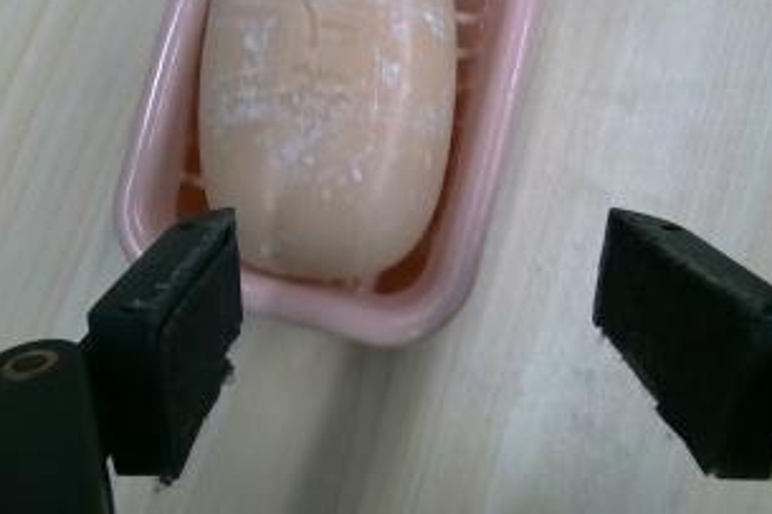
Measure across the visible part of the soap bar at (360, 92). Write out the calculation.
Real size: about 5.6 cm
Endpoints: (201, 92), (454, 92)
Apparent size = 454 - 201 = 253 px
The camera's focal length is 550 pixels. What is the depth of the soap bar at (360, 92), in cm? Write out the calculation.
Depth = focal length * real size / apparent size = 550 * 5.6 / 253 = 12.2 cm
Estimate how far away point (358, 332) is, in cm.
12.4
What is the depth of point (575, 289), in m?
0.155
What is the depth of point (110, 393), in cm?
6.8
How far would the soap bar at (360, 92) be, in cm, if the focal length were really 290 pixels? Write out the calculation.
Depth = focal length * real size / apparent size = 290 * 5.6 / 253 = 6.4 cm
